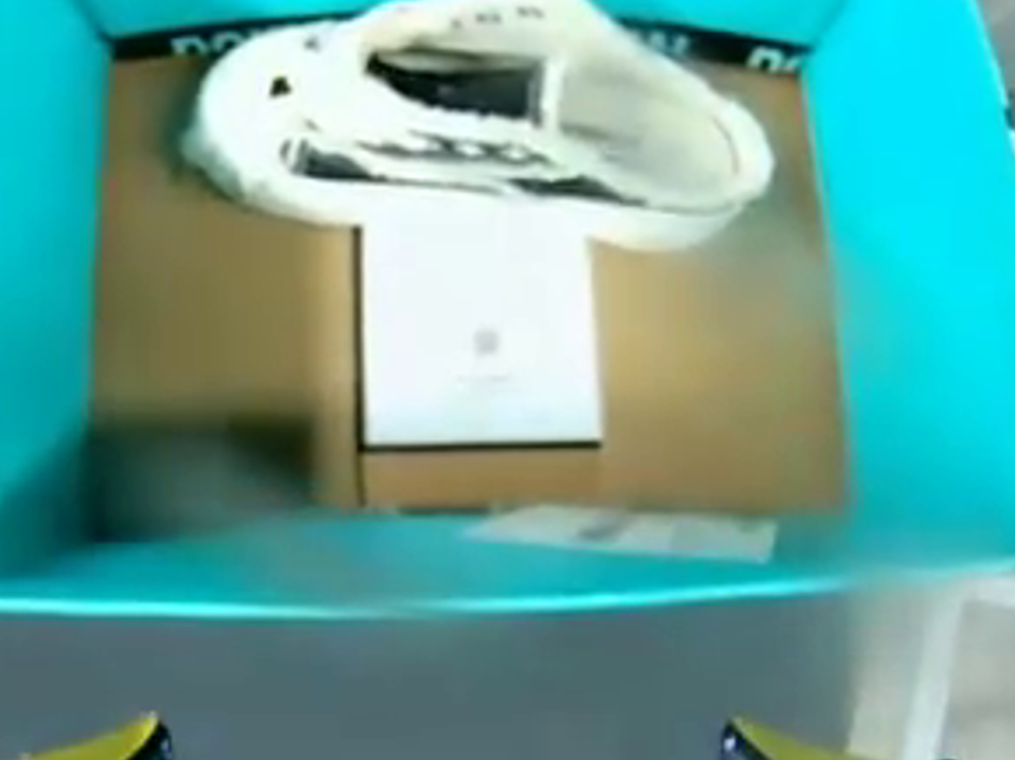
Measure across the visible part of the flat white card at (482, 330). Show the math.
Physical size ≈ 11.2 cm
Edges: (362, 330), (596, 330)
Apparent size = 596 - 362 = 234 px
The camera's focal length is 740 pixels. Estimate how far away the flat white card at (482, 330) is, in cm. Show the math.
Distance = focal length * physical size / apparent size = 740 * 11.2 / 234 = 35.4 cm
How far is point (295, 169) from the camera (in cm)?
29.5
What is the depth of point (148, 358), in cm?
33.9
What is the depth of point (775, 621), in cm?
35.0
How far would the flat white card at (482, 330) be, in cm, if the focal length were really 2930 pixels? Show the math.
Distance = focal length * physical size / apparent size = 2930 * 11.2 / 234 = 140.2 cm
